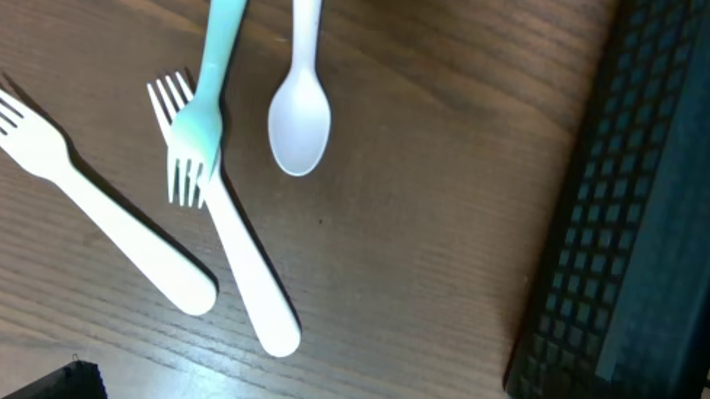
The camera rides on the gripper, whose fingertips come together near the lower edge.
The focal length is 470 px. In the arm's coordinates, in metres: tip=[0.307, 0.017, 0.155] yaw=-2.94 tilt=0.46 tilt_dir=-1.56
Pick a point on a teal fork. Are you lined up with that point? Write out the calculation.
Teal fork: at (193, 157)
Where the gripper would land: (287, 283)
Gap right in the picture ≈ -0.049 m
Gap up in the picture ≈ 0.066 m
Picture right, in the arm's axes = (cos(yaw), sin(yaw)) = (cos(-2.94), sin(-2.94)) = (-0.980, -0.200)
Picture up, in the arm's axes = (-sin(yaw), cos(yaw)) = (0.200, -0.980)
Move = gap right × picture right + gap up × picture up = -0.049 × (-0.980, -0.200) + 0.066 × (0.200, -0.980) = (0.061, -0.055) m
New position = tip + move = (0.307, 0.017) + (0.061, -0.055) = (0.368, -0.038) m
Distance to move = √(0.061² + (-0.055)²) = 0.082 m
Lined up (within 0.02 m)? 0.082 ≥ 0.02, so no
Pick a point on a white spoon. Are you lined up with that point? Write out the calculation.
White spoon: at (301, 110)
Where the gripper would land: (287, 283)
Gap right in the picture ≈ 0.006 m
Gap up in the picture ≈ 0.093 m
Picture right, in the arm's axes = (cos(yaw), sin(yaw)) = (cos(-2.94), sin(-2.94)) = (-0.980, -0.200)
Picture up, in the arm's axes = (-sin(yaw), cos(yaw)) = (0.200, -0.980)
Move = gap right × picture right + gap up × picture up = 0.006 × (-0.980, -0.200) + 0.093 × (0.200, -0.980) = (0.013, -0.092) m
New position = tip + move = (0.307, 0.017) + (0.013, -0.092) = (0.320, -0.075) m
Distance to move = √(0.013² + (-0.092)²) = 0.093 m
Lined up (within 0.02 m)? 0.093 ≥ 0.02, so no
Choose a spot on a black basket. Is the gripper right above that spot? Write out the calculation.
Black basket: at (642, 379)
Where the gripper would land: (287, 283)
Gap right in the picture ≈ 0.210 m
Gap up in the picture ≈ -0.058 m
Picture right, in the arm's axes = (cos(yaw), sin(yaw)) = (cos(-2.94), sin(-2.94)) = (-0.980, -0.200)
Picture up, in the arm's axes = (-sin(yaw), cos(yaw)) = (0.200, -0.980)
Move = gap right × picture right + gap up × picture up = 0.210 × (-0.980, -0.200) + (-0.058) × (0.200, -0.980) = (-0.217, 0.015) m
New position = tip + move = (0.307, 0.017) + (-0.217, 0.015) = (0.090, 0.032) m
Distance to move = √((-0.217)² + 0.015²) = 0.218 m
Lined up (within 0.02 m)? 0.218 ≥ 0.02, so no
